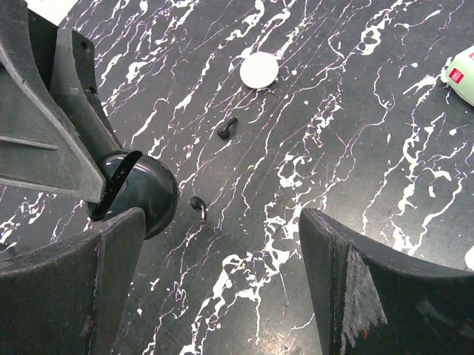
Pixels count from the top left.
A horizontal line sweeps up the photo from the bottom edge. Which of the black earbud @ (x=196, y=203) or the white round puck does it touch first?
=> the black earbud
Splitting the photo into two halves along a vertical line through the gripper, is the white round puck missing from the right or left part?
=> left
If the robot must leave behind whichever item appears nearer the bottom of the photo, which of the black earbud @ (x=196, y=203) or the white round puck does it take?
=> the white round puck
